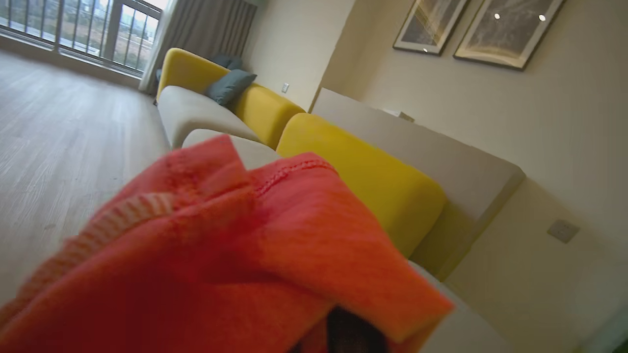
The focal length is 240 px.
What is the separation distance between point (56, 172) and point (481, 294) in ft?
6.767

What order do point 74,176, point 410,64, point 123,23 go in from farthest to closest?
point 123,23
point 410,64
point 74,176

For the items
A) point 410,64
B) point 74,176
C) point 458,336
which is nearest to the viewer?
point 458,336

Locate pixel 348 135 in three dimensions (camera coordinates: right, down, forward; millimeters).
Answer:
(190, -216, 1293)

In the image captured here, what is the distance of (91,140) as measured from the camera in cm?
142.9

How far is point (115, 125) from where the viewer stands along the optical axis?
1734 millimetres

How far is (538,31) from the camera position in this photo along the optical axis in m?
1.207

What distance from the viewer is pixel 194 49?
2.939 meters

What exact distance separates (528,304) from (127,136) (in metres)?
2.465

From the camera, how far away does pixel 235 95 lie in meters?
2.204

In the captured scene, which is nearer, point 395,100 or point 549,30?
point 549,30

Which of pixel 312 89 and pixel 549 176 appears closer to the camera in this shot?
pixel 549 176

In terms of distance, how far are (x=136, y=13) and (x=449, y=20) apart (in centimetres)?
329.7

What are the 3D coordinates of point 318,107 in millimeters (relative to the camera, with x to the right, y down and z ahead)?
(42, -557, 1969)

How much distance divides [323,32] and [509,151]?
5.631 ft

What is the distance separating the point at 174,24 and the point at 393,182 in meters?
3.150

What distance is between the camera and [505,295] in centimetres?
107.2

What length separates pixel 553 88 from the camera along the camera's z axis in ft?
3.743

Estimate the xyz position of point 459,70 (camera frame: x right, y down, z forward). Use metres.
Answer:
(0.933, -0.669, 1.523)

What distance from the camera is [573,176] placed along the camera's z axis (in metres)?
1.008

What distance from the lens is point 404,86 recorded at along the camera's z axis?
5.953ft

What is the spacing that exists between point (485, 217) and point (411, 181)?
384mm

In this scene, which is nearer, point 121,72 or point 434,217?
point 434,217
